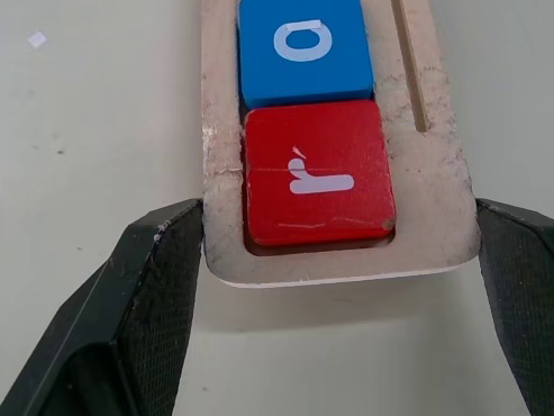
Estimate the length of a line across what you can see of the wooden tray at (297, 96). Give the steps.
Actual size: about 5.7 cm
Opposite edges: (203, 99), (449, 93)
Size in pixels = sqrt((449 - 203)^2 + (99 - 93)^2) = 246 px
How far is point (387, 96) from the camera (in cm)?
10.4
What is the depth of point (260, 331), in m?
0.099
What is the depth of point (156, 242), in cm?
7.5
